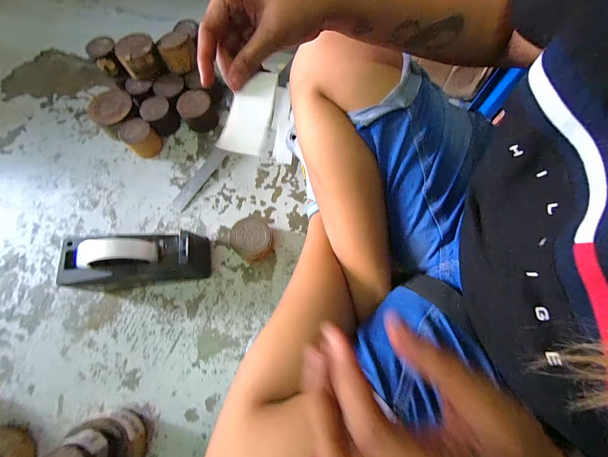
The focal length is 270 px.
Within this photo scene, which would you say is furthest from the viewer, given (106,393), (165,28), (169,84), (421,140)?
(165,28)

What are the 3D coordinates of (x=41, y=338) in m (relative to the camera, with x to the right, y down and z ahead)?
(-0.448, 0.188, 0.457)

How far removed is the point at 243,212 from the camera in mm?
528

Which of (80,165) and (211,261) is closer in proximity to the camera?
(211,261)

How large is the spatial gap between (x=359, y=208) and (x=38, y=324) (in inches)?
22.88

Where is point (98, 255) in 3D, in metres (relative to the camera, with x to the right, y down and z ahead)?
(-0.289, 0.037, 0.375)

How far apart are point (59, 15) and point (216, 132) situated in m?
0.575

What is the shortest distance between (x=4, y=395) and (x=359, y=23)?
0.732m

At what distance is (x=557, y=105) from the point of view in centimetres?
17.9

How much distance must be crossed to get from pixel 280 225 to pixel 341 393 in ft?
1.339

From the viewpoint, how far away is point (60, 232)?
52.4cm

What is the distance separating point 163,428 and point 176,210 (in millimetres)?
366

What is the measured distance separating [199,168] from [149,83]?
0.724ft

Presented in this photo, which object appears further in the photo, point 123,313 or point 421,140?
point 123,313

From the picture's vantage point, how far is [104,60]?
1.799ft

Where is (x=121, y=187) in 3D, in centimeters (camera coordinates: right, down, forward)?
(-37.7, -8.4, 55.3)

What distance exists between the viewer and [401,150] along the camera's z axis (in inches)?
13.61

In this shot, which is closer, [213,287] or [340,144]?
[340,144]

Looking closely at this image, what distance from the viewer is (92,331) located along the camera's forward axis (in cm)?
45.7

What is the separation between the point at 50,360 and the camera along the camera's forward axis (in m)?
0.445

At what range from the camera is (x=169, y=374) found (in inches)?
17.34

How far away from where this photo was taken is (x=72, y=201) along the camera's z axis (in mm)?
543

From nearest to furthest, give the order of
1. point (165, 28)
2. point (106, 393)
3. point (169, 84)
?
point (106, 393)
point (169, 84)
point (165, 28)
